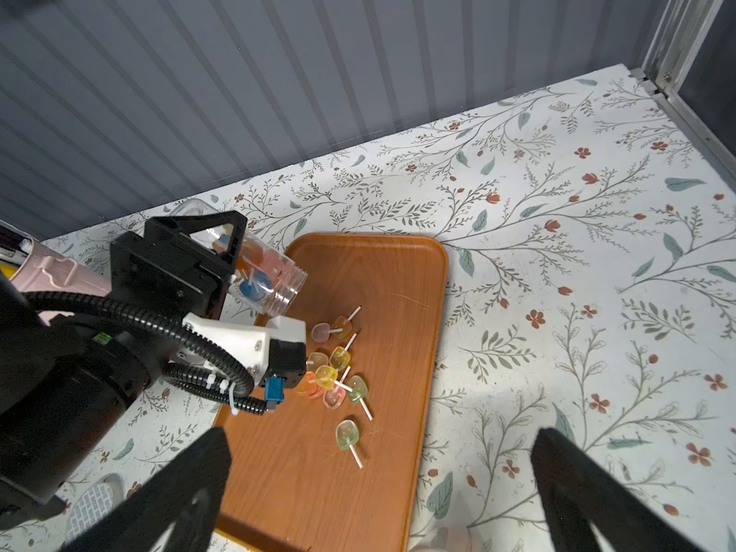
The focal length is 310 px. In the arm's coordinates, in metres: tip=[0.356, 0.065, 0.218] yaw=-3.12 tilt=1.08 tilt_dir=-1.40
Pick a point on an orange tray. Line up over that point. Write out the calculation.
Orange tray: pixel (302, 501)
Going straight down, the gripper lands at: (452, 480)
Gap right in the picture ~ -0.134 m
Gap up in the picture ~ -0.014 m
Picture right, in the arm's axes = (cos(yaw), sin(yaw)) = (cos(-3.12), sin(-3.12)) = (-1.000, -0.022)
Picture up, in the arm's axes = (-sin(yaw), cos(yaw)) = (0.022, -1.000)
Move = gap right * picture right + gap up * picture up = -0.134 * (-1.000, -0.022) + (-0.014) * (0.022, -1.000) = (0.134, 0.017) m
Goal = tip + move = (0.356, 0.065) + (0.134, 0.017) = (0.490, 0.082) m
Distance to move = sqrt(0.134**2 + 0.017**2) = 0.135 m
Lined up already (within 0.02 m)? 0.135 >= 0.02, so no
